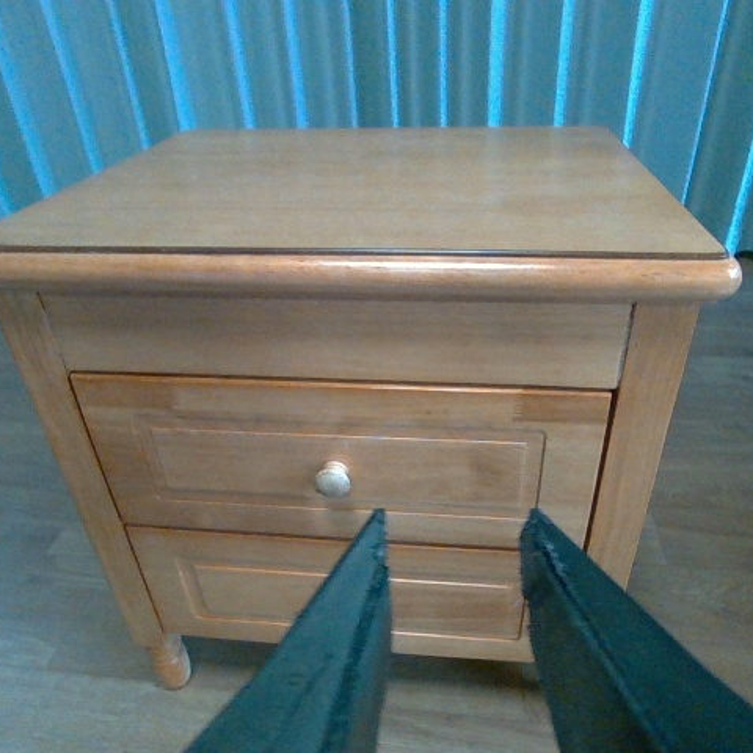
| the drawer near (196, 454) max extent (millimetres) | 364 |
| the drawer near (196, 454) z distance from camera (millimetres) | 460 |
